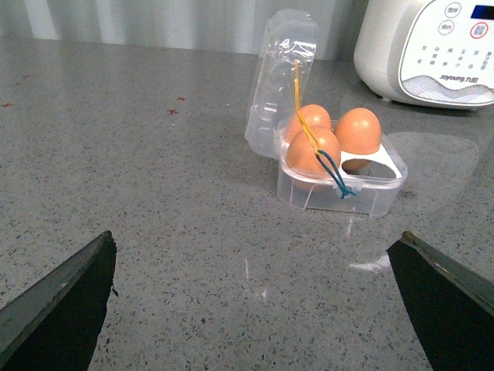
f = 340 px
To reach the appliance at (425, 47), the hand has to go right.
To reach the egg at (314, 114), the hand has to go right.
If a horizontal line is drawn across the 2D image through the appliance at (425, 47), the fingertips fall below it.
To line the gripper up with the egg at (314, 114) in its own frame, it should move 7.0 centimetres right and 3.2 centimetres down.
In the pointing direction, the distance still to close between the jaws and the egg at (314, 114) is 19.7 centimetres.
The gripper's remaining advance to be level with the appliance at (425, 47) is 36.4 centimetres.
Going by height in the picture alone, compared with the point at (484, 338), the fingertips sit higher.
